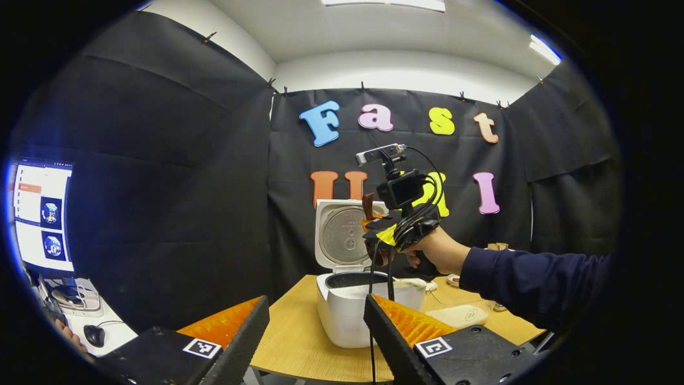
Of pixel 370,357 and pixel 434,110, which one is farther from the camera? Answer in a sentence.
Of pixel 434,110 and pixel 370,357, the one farther from the camera is pixel 434,110.
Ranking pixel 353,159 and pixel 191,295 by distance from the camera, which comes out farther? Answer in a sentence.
Between pixel 353,159 and pixel 191,295, the more distant from the lens is pixel 353,159.
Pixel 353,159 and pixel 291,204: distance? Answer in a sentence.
In the real scene, pixel 353,159 and pixel 291,204 are separated by 18.0 in, point to point.
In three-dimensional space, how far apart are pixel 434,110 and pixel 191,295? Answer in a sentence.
The direct distance between pixel 434,110 and pixel 191,295 works out to 70.1 in.
